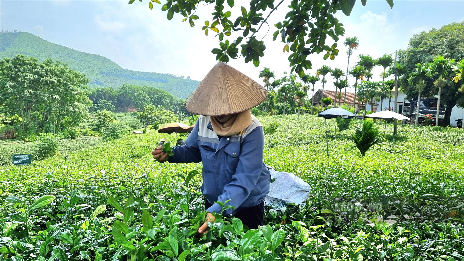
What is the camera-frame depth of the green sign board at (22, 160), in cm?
429.3
